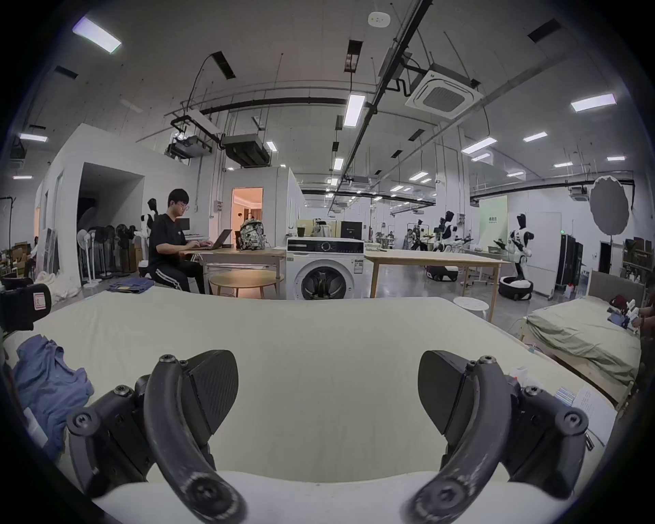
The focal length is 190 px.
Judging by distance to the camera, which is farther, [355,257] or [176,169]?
[176,169]

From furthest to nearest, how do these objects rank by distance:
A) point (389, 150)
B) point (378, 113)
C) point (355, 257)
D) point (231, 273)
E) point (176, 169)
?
point (389, 150), point (378, 113), point (176, 169), point (231, 273), point (355, 257)

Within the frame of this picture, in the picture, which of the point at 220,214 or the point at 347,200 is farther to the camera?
the point at 347,200

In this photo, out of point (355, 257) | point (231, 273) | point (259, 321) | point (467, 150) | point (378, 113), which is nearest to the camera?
point (259, 321)

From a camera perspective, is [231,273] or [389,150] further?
[389,150]

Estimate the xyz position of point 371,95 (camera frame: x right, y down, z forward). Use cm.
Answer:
(102.4, -387.7, 335.5)

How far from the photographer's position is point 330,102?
3.127 meters

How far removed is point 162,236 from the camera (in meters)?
1.310

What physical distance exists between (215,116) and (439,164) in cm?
787.0

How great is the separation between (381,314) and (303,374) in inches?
18.99

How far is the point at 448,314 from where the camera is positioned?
0.784m

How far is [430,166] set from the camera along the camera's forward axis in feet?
21.915

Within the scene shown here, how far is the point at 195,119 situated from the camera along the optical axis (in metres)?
2.767

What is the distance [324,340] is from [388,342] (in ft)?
0.687

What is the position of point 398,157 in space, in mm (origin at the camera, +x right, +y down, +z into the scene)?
(3362, -4979, 7959)

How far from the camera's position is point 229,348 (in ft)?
1.620

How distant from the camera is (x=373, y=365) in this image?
46.6cm

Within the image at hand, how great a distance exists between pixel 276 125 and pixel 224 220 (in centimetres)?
409.8

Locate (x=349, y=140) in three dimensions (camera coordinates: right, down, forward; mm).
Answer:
(928, -5188, 7209)

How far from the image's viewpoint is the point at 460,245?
3625 millimetres

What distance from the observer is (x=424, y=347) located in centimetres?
53.3

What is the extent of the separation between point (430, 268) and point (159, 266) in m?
4.654

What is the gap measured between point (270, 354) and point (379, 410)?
32.7 cm
